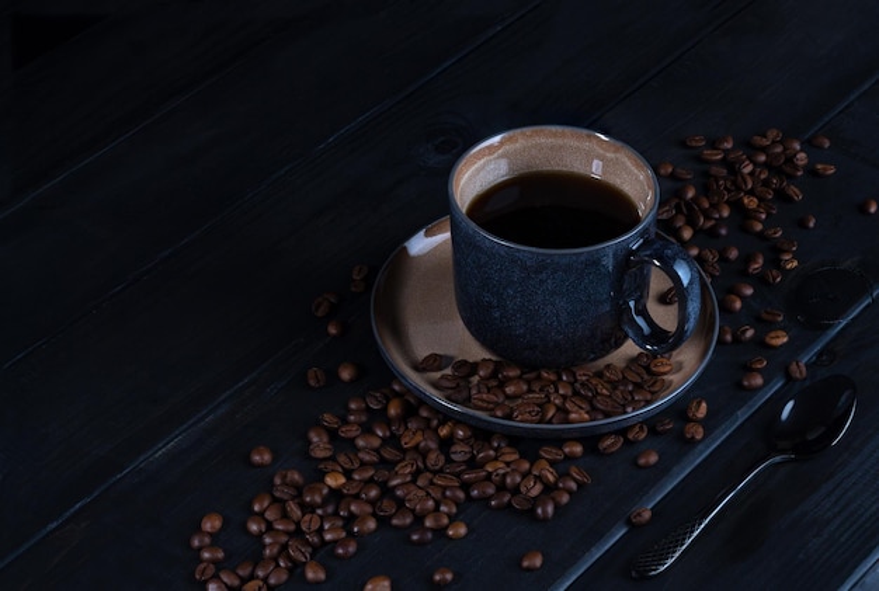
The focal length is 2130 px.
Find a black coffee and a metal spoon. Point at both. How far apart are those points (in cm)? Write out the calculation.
Black coffee: pixel (553, 209), depth ~ 89.9 cm
Metal spoon: pixel (789, 442), depth ~ 88.2 cm
Offset in the image plane ~ 13.7 cm
Depth offset = 89.9 - 88.2 = 1.7 cm
Distance = sqrt(offset in the image plane**2 + depth offset**2) = sqrt(13.7**2 + 1.7**2) = 13.8 cm
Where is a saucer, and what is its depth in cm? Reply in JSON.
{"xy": [443, 333], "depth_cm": 91.4}
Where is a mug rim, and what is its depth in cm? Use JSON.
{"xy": [537, 249], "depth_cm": 84.8}
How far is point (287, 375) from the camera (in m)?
0.921
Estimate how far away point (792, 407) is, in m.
0.895
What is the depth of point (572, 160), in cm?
91.0
